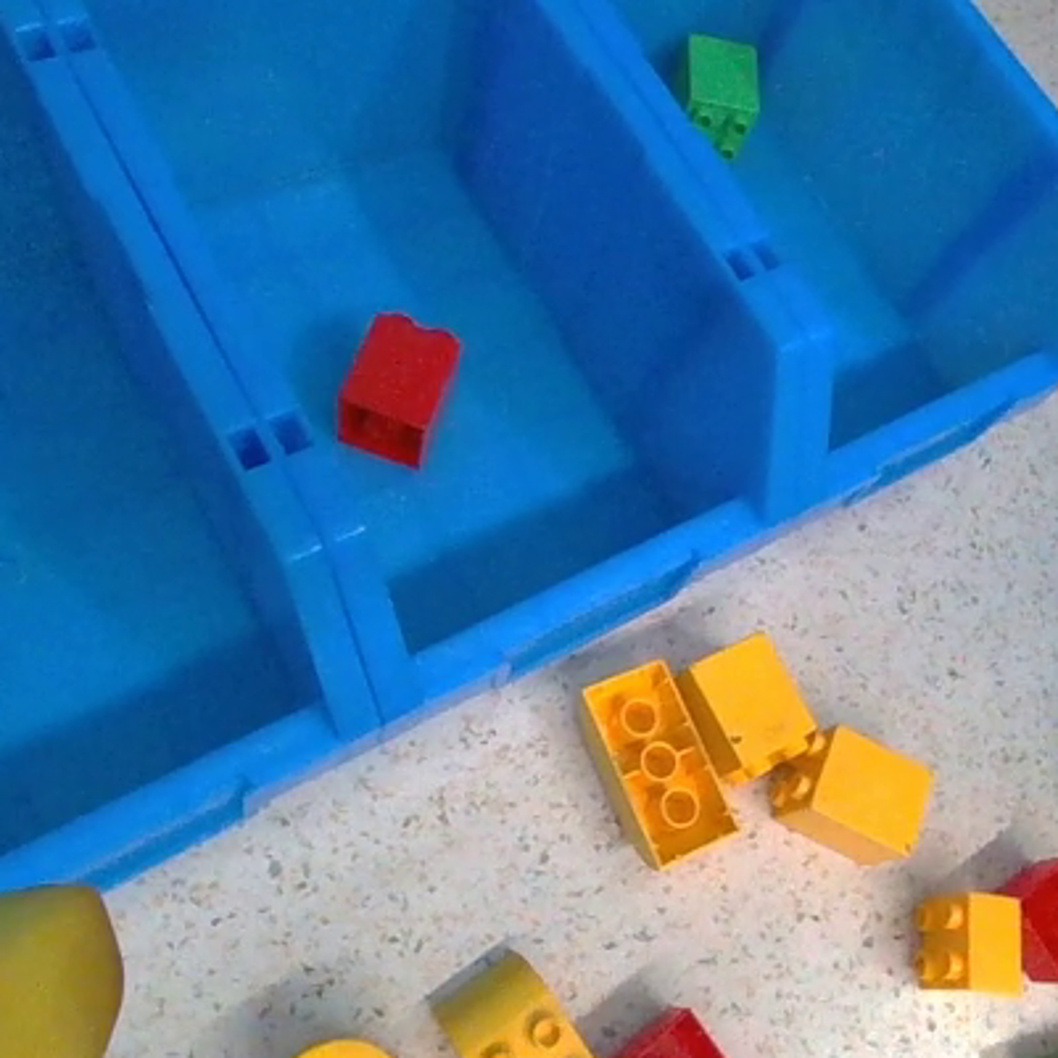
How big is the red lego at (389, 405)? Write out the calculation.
True size ≈ 5.0 cm
Edges: (370, 456), (419, 325)
Apparent size = √((419 - 370)² + (456 - 325)²) = 140 px
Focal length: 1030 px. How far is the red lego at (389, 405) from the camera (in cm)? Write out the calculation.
Depth = focal length · true size / apparent size = 1030 · 5.0 / 140 = 36.8 cm
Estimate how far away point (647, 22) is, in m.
0.435
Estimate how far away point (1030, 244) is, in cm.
38.6
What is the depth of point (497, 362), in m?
0.402
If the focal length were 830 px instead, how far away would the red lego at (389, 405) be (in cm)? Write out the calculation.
Depth = focal length · true size / apparent size = 830 · 5.0 / 140 = 29.6 cm
